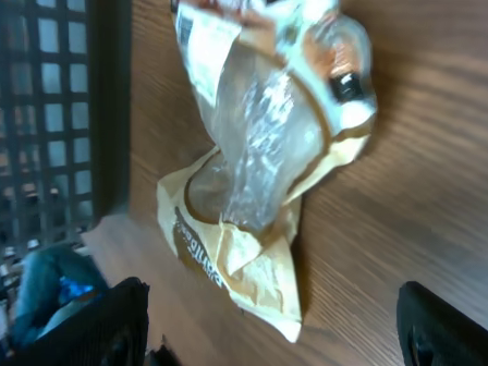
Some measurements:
Question: Where is the snack bag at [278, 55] relative to my fingertips, in my own frame?
Answer: 0.2 centimetres left, 5.3 centimetres up and 8.1 centimetres forward to reach the snack bag.

